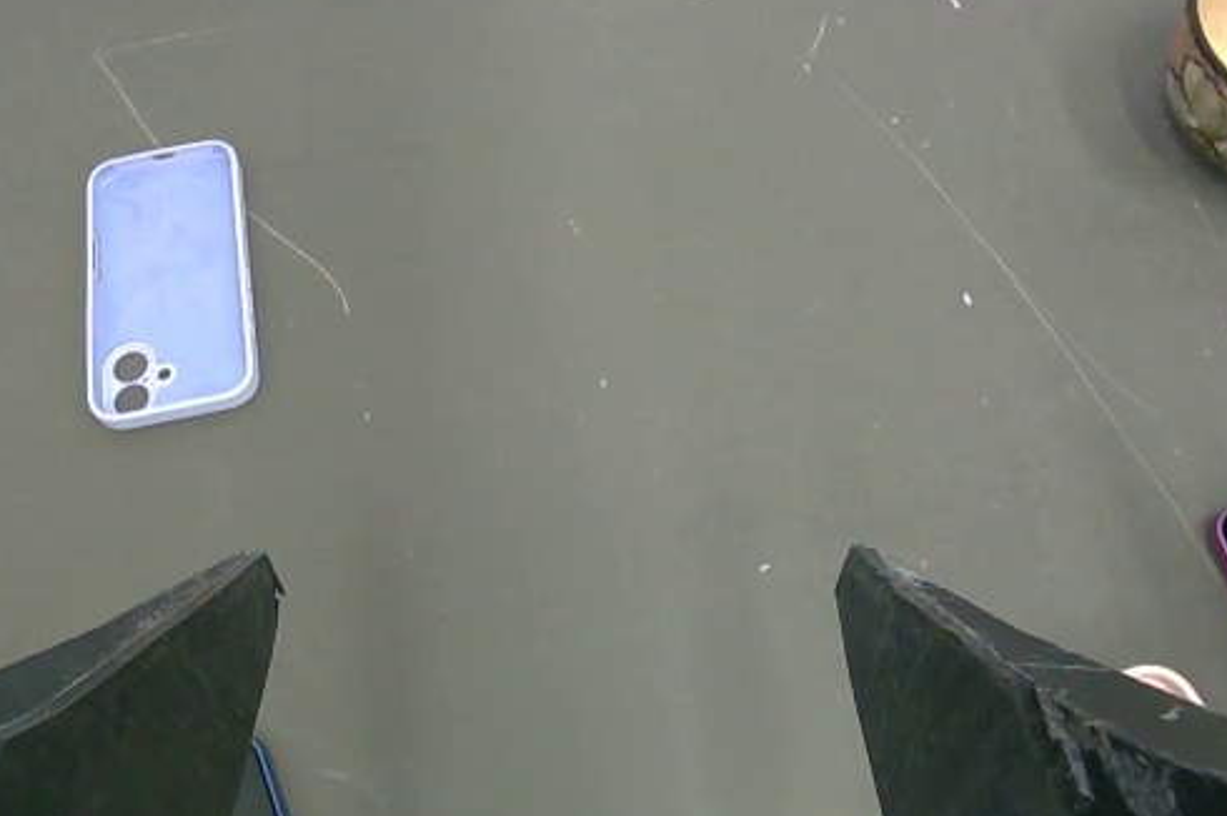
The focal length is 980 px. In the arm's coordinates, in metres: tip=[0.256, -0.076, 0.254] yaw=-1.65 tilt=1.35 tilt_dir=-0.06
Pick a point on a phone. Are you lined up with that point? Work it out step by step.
Phone: pixel (169, 246)
Where the gripper would land if lowered straight down: (590, 797)
Offset right in the image ≈ -0.203 m
Offset up in the image ≈ 0.255 m
Image right, in the arm's axes = (cos(yaw), sin(yaw)) = (cos(-1.65), sin(-1.65)) = (-0.079, -0.997)
Image up, in the arm's axes = (-sin(yaw), cos(yaw)) = (0.997, -0.079)
Move = offset right × image right + offset up × image up = -0.203 × (-0.079, -0.997) + 0.255 × (0.997, -0.079) = (0.270, 0.182) m
Target = tip + move = (0.256, -0.076) + (0.270, 0.182) = (0.526, 0.106) m
Length of the move = √(0.270² + 0.182²) = 0.326 m
Lined up (within 0.02 m)? 0.326 ≥ 0.02, so no
